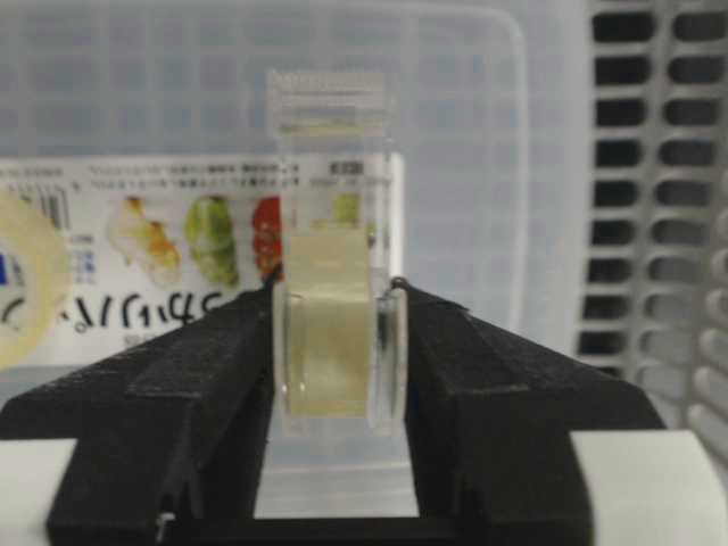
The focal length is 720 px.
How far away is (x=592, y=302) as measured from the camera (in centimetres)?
26.9

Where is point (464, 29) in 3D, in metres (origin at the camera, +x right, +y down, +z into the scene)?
(0.027, -0.058, 0.174)

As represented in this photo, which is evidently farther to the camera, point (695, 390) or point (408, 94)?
point (695, 390)

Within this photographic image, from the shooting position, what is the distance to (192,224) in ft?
0.59

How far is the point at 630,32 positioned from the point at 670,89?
0.077 ft

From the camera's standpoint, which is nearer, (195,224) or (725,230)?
(195,224)

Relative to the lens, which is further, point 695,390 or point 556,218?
point 695,390

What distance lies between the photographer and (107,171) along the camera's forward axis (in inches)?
6.89

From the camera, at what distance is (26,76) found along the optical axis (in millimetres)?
171

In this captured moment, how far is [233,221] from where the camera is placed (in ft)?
0.59

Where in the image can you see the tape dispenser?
(336, 330)

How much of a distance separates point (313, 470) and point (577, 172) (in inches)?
4.13

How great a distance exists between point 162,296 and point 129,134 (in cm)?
4.0

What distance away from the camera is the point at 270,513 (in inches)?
7.84

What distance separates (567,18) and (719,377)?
5.65 inches

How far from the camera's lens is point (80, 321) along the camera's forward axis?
0.18 metres

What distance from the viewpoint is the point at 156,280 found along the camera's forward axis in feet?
0.59

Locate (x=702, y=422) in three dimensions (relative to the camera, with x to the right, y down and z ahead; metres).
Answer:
(0.124, 0.055, 0.255)
